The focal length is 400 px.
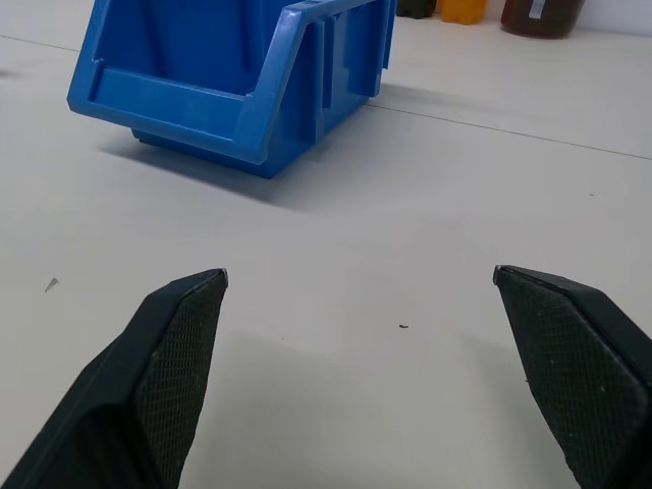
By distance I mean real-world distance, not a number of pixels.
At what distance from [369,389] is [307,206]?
0.10m

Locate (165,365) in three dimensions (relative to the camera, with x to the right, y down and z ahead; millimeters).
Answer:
(-25, 20, 66)

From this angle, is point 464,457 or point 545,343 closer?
point 545,343

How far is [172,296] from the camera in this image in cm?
7.7

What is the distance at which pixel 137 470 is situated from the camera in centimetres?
6.1

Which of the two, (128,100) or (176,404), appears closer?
(176,404)

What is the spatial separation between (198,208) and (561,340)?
0.536ft

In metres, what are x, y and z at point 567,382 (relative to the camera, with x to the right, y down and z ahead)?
(0.046, 0.025, 0.073)

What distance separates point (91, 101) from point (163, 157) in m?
0.04

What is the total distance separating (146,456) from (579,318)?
0.249 feet

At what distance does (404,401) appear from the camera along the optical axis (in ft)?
0.39

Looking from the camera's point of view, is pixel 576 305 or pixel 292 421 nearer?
pixel 576 305

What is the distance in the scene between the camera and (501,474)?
10.1cm

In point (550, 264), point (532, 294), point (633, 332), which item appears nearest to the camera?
point (633, 332)

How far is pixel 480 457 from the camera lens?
0.343ft

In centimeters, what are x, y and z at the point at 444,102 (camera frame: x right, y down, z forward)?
(9.6, -10.9, 30.7)

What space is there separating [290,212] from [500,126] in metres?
0.17

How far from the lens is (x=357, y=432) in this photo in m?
0.11

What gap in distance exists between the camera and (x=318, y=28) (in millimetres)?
186

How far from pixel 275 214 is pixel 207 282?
0.345 feet

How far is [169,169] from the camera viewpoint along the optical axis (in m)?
0.22

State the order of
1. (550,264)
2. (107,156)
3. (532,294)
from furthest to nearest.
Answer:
1. (107,156)
2. (550,264)
3. (532,294)

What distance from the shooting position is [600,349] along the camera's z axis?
0.213 feet
